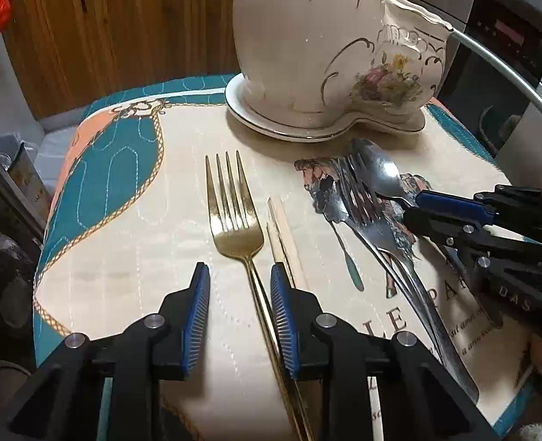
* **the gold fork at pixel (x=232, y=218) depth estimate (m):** 0.15
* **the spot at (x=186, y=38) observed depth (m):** 0.77
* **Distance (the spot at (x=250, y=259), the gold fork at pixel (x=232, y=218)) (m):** 0.03
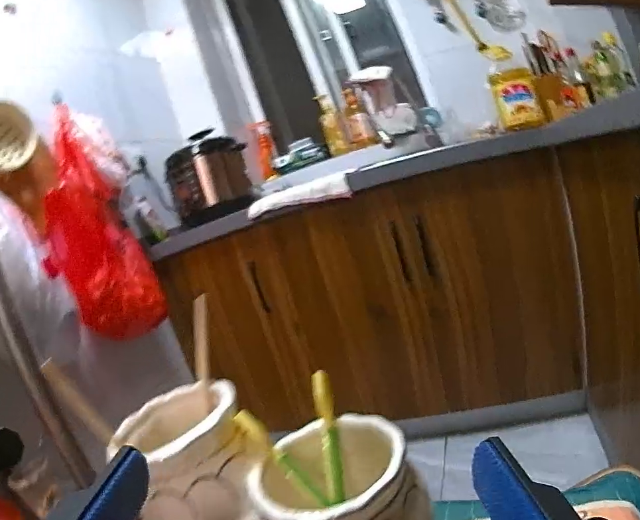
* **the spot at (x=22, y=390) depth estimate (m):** 0.69
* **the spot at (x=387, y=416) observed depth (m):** 1.11
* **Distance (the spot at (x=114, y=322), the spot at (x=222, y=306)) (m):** 0.34
